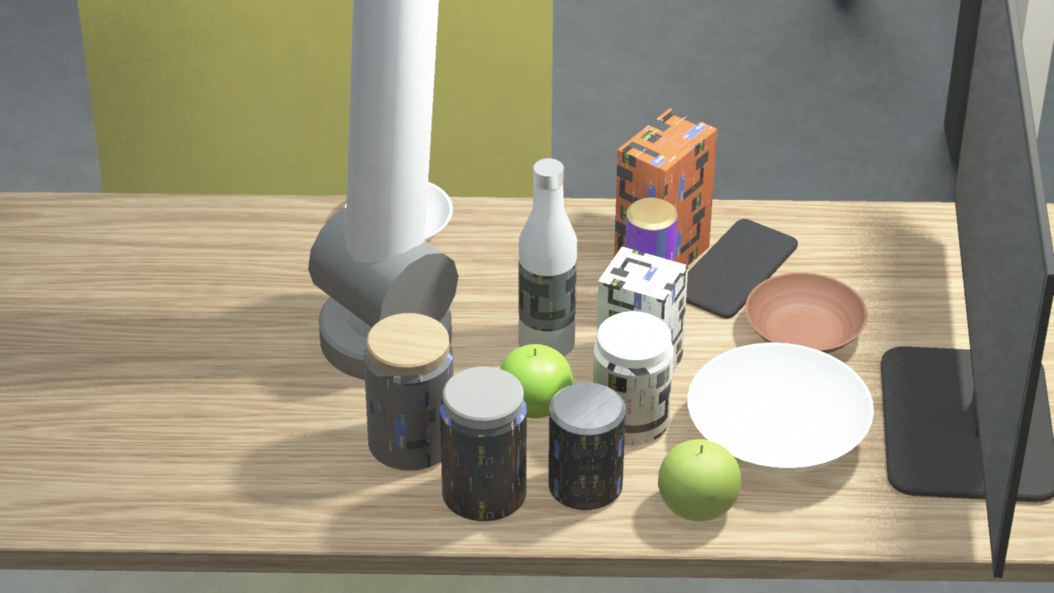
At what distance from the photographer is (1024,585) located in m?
3.559

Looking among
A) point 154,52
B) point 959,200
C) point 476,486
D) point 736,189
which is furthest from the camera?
point 736,189

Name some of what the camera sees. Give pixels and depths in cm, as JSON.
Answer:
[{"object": "monitor", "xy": [1009, 295], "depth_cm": 223.5}, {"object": "bowl", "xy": [806, 311], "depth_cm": 265.3}]

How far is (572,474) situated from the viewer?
2.391 m

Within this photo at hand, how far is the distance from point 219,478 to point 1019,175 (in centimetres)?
84.0

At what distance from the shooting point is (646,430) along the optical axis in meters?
2.479

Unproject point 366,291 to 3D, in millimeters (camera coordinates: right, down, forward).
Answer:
(-163, -5, 2502)

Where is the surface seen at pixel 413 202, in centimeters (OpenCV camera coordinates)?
(-11.4, -9.5, 247.4)

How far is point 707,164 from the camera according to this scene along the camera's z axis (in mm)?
2656

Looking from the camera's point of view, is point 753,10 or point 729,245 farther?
point 753,10

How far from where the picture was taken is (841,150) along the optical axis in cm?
437.3

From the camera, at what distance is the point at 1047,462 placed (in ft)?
8.087

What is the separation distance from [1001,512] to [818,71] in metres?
2.428

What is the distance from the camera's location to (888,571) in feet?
7.822

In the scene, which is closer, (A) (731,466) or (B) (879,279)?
(A) (731,466)

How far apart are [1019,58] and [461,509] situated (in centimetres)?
68.4

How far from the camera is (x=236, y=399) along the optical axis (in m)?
2.548

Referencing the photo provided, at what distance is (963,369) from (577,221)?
0.476 metres
